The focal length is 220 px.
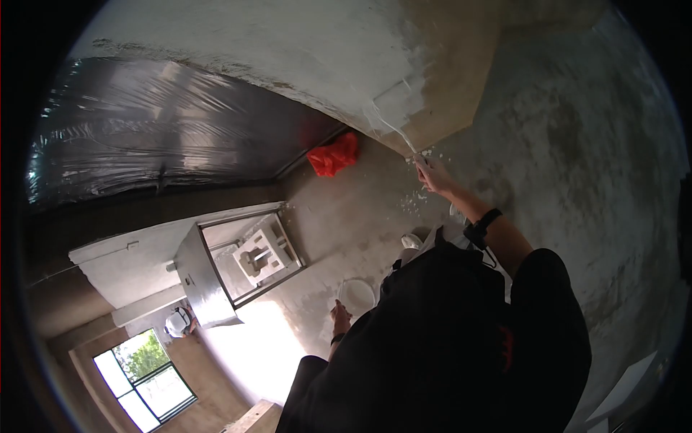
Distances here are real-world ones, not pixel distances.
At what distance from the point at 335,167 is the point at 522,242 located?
132.9 centimetres

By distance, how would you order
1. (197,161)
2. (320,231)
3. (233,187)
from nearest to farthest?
(197,161) → (233,187) → (320,231)

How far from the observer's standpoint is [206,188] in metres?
1.113

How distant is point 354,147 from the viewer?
4.746 ft

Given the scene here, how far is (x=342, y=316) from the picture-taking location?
71.0 centimetres

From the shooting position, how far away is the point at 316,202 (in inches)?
68.86

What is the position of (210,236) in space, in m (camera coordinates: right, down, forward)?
(-1.250, 0.064, 1.576)

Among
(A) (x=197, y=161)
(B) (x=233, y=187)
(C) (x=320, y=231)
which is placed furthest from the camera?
(C) (x=320, y=231)

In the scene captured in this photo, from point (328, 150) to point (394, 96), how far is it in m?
1.005

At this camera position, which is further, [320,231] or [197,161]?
[320,231]

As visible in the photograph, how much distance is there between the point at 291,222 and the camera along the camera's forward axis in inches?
73.61

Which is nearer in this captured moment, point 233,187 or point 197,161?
point 197,161

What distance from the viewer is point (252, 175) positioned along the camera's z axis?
1439 mm

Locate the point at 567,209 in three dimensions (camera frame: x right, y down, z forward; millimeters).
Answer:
(1485, -138, 1037)

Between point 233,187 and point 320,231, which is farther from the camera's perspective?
point 320,231

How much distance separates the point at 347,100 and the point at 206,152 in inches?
34.75

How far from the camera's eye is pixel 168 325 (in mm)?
2993

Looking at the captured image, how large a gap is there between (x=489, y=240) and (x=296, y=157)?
147.0cm

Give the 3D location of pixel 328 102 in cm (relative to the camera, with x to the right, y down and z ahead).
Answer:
(-6.5, -27.5, 42.2)

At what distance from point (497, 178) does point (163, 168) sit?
6.319 ft

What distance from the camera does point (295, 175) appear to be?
174.1 centimetres

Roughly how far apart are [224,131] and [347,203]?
101.4cm

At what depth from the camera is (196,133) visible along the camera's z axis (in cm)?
70.4
